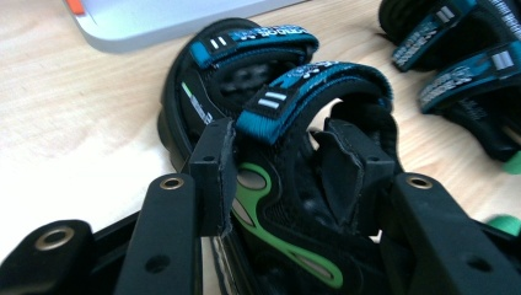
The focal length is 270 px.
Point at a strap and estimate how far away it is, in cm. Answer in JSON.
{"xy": [219, 47], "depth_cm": 12.3}
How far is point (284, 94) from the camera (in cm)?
9.0
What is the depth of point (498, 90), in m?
0.213
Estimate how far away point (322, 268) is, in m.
0.086
